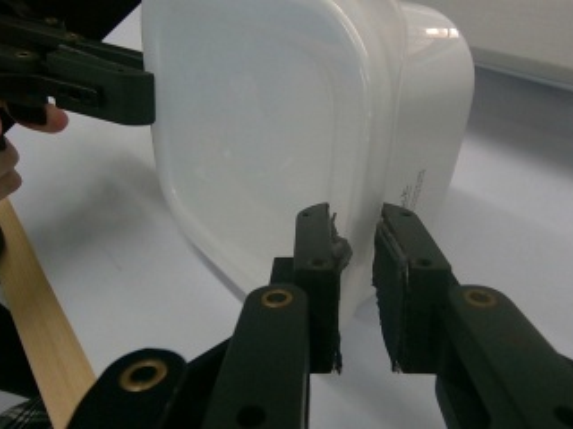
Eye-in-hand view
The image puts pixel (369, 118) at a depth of 9 cm.
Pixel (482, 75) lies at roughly 20 cm from the camera.
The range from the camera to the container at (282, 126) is 13 cm.
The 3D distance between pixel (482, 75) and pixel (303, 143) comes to 14 cm.
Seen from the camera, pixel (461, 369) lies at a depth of 6 cm.
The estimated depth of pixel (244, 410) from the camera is 5 cm.
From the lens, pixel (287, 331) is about 6 cm away.
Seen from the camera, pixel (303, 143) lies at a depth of 12 cm.
